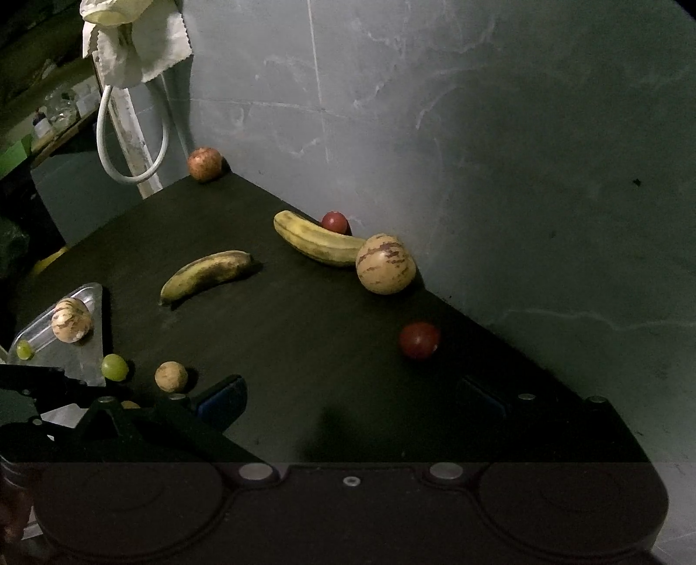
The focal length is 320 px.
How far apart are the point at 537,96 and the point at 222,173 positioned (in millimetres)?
530

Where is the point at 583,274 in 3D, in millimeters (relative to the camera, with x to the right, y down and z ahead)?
(150, -16, 172)

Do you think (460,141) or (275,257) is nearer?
(460,141)

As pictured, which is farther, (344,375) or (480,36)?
(344,375)

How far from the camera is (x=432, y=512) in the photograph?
44mm

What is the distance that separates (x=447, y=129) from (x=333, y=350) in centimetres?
19.1

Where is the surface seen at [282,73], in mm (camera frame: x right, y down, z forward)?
(-72, -237, 275)

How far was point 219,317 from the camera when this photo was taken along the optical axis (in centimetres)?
29.9

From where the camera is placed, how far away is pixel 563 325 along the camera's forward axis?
0.205 meters

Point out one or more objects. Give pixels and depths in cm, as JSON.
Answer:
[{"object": "white hose", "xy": [132, 179], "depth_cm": 57.8}, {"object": "red fruit", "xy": [418, 339], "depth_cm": 23.6}]

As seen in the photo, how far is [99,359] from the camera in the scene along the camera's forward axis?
0.251 meters

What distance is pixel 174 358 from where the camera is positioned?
26.9 centimetres

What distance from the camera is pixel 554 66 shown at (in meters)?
0.112

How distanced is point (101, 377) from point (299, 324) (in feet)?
0.675

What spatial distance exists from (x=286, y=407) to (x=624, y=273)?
0.252 metres

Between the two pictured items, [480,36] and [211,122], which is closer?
[480,36]

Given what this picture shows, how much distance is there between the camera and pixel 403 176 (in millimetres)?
252

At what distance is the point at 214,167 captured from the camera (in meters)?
0.492
